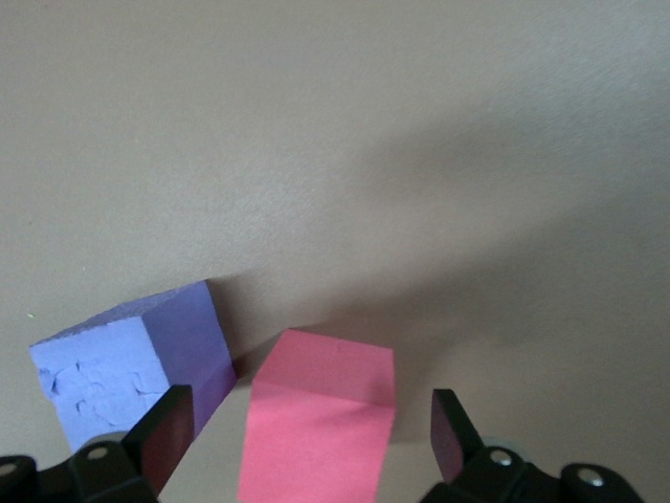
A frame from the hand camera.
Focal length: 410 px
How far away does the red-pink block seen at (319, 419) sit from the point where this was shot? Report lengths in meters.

0.165 meters.

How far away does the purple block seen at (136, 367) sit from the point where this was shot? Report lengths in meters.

0.172 meters.

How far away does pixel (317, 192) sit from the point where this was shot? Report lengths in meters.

0.210 meters.

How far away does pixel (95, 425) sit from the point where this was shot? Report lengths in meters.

0.179 meters.

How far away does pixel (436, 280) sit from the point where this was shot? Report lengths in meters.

0.210 meters.

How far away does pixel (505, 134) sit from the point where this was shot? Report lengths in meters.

0.195 meters.

